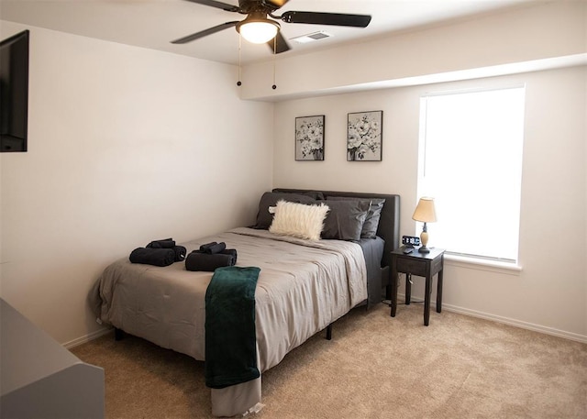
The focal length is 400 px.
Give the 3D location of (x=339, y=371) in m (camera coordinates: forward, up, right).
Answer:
(2.78, -1.14, 0.33)

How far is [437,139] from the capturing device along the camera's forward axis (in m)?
3.97

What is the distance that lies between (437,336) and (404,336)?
0.29 m

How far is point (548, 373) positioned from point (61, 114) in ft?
13.2

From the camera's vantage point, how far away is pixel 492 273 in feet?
11.9

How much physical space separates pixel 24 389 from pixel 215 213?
10.4ft

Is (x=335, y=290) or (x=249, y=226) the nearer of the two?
(x=335, y=290)

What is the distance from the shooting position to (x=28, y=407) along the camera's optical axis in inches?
50.1

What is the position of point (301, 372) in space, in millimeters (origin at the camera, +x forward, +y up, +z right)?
(2766, -1141, 54)

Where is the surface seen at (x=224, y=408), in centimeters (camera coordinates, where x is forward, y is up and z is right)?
(224, -113, -39)

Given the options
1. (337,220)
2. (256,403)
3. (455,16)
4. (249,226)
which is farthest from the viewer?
(249,226)

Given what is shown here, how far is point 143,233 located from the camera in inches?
144

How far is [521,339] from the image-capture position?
3.26 m

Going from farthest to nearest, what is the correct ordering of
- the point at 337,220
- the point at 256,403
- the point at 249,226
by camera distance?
1. the point at 249,226
2. the point at 337,220
3. the point at 256,403

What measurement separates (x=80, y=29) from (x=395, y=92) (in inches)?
113

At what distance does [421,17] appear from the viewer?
2959 millimetres

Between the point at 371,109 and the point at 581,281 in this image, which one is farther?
the point at 371,109

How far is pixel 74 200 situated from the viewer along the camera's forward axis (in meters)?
3.14

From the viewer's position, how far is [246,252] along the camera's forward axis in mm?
3346

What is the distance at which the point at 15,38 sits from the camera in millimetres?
1623

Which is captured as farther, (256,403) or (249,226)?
(249,226)

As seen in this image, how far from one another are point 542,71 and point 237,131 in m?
3.02

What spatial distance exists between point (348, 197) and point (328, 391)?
2219 millimetres
